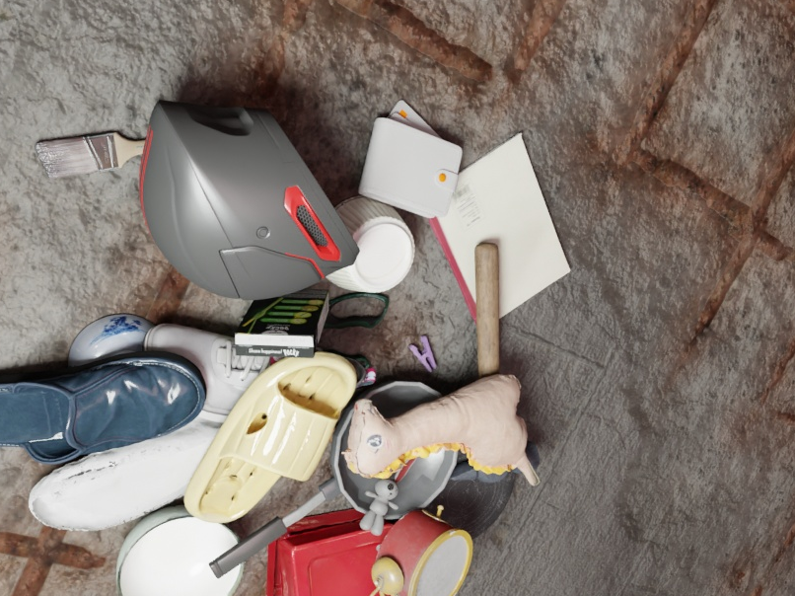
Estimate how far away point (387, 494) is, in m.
1.085
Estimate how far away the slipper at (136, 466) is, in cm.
102.6
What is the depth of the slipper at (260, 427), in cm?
97.4
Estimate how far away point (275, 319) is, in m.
0.968
